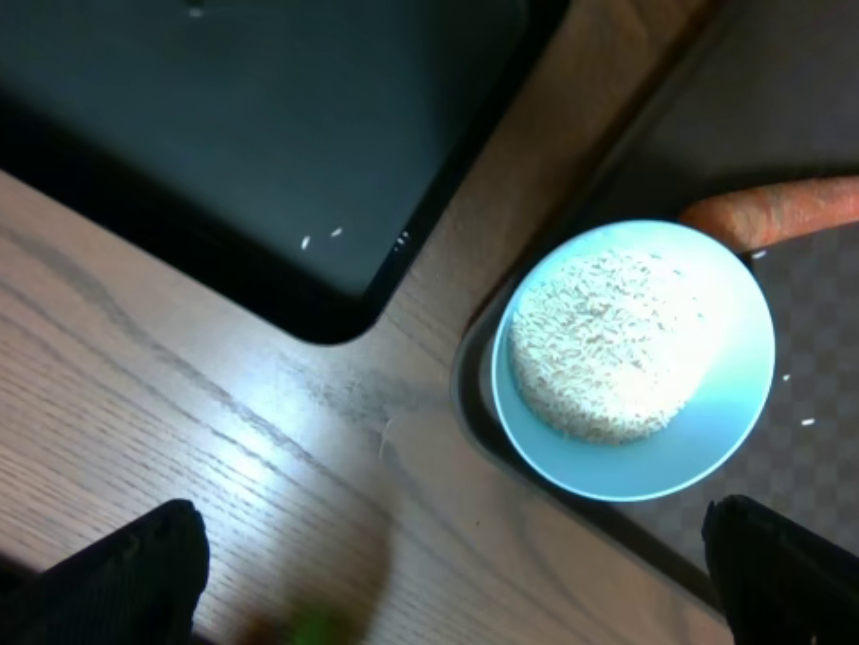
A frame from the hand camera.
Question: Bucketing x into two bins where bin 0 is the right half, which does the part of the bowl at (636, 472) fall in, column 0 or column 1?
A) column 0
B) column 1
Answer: A

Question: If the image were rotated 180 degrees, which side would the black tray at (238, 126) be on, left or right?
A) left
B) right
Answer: B

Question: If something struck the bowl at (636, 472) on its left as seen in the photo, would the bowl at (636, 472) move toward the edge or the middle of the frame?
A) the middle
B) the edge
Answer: B

